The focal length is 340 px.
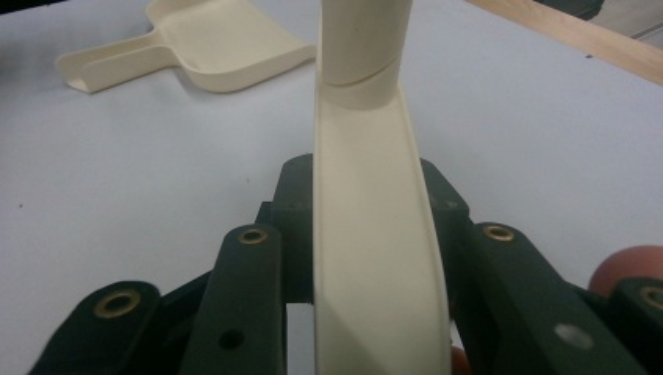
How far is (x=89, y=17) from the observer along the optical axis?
1.169 ft

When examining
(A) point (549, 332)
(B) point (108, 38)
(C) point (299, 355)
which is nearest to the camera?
(A) point (549, 332)

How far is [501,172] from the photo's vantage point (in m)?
0.198

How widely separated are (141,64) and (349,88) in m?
0.250

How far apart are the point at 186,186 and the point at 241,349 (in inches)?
6.74

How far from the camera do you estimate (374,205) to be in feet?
0.255

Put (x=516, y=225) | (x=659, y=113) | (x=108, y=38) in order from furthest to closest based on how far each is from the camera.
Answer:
(x=108, y=38) > (x=659, y=113) > (x=516, y=225)

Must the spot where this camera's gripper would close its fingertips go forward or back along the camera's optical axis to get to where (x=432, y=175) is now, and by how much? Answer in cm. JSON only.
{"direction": "back", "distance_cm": 1.9}

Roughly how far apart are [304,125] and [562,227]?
161mm

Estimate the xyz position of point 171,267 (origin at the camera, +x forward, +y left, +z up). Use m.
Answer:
(0.166, 0.078, -0.040)

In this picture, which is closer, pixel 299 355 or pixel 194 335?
pixel 194 335

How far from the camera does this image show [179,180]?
0.204m

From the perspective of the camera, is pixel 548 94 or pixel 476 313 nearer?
pixel 476 313

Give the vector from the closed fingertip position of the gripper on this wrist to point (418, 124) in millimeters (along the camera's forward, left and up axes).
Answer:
(115, -50, 49)

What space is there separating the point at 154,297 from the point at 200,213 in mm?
132

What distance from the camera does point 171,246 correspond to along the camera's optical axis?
17.5 cm

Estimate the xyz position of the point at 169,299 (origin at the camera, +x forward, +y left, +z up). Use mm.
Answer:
(66, 32, -22)

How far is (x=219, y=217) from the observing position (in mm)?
185

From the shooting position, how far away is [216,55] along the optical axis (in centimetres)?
29.4

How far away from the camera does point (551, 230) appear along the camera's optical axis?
17.1 centimetres

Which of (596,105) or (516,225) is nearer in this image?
(516,225)

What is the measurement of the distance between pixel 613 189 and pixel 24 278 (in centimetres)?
31.1

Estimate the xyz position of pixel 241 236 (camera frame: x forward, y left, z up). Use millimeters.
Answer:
(75, 20, -11)

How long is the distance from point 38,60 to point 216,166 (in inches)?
9.32

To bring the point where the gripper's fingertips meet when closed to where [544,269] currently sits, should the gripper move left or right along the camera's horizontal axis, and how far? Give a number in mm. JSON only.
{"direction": "right", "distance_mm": 31}

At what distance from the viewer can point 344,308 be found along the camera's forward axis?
0.065 meters

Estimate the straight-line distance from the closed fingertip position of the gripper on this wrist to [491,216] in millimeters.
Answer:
100
